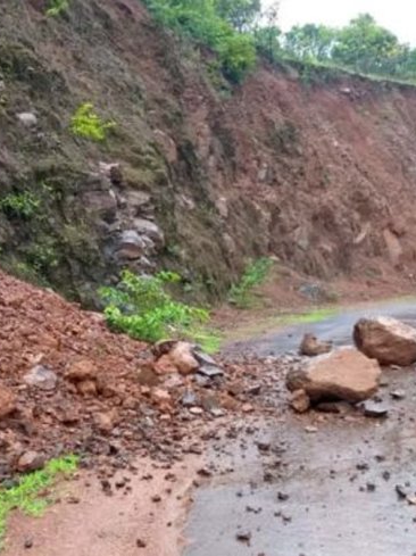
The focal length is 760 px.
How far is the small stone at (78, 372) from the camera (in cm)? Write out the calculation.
Edges: (64, 374), (97, 369)
True span ≈ 36.2 cm
Span in pixels = √((97 - 64)² + (374 - 369)²) = 33 px
Depth = focal length × true span / span in pixels = 760 × 36.2 / 33 = 833.7 cm
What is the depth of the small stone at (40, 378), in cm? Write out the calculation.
Edges: (23, 374), (56, 383)
True span ≈ 35.7 cm
Span in pixels = √((56 - 23)² + (383 - 374)²) = 34 px
Depth = focal length × true span / span in pixels = 760 × 35.7 / 34 = 798.0 cm
